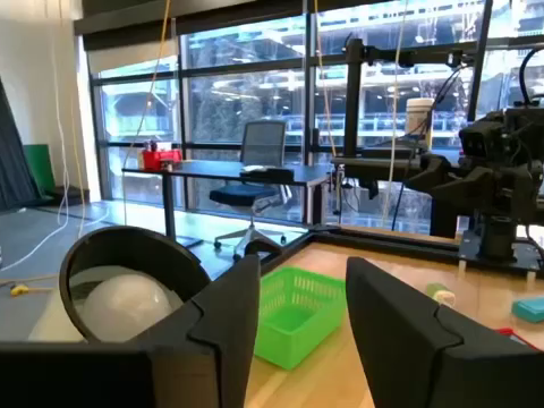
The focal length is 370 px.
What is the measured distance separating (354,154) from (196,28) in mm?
3201

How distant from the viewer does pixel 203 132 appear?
163.29 inches

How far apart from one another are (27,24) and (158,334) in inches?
222.68

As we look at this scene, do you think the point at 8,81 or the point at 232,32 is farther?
the point at 8,81

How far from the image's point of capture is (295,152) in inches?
145.54

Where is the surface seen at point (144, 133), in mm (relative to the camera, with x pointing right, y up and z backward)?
(-1575, 873, -4507)

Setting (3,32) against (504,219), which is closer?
(504,219)

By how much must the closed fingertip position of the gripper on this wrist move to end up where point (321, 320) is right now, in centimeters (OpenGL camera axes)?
(4.8, -11.3, -31.1)

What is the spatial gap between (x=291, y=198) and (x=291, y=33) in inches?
61.24

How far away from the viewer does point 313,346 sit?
423 mm

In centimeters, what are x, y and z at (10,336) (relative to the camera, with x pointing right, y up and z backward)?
(-145.1, -73.3, -198.9)

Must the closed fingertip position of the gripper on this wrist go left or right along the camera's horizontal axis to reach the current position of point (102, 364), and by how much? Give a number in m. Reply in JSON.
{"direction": "left", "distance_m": 0.025}

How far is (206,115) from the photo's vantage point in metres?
4.074

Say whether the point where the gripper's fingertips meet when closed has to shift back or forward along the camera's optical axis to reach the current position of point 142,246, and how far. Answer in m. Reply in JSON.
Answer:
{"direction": "forward", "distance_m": 0.166}

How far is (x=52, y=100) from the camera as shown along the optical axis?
4650mm

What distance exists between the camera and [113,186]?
4.822 m

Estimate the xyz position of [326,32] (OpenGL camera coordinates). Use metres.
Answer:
(0.491, 1.538, -3.296)

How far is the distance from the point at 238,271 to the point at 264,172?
7.238ft

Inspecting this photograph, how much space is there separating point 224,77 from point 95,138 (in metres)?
2.093

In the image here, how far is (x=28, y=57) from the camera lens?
174.43 inches

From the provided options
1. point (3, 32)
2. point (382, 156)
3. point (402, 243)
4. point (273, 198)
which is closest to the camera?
point (402, 243)

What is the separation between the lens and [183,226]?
3958 millimetres

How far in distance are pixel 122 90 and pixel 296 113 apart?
230.9 centimetres

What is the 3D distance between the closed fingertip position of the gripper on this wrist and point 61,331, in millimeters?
165

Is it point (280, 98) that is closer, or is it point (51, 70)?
point (280, 98)

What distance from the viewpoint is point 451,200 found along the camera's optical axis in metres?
0.511

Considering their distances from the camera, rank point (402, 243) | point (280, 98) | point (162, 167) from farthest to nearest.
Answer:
point (280, 98), point (162, 167), point (402, 243)
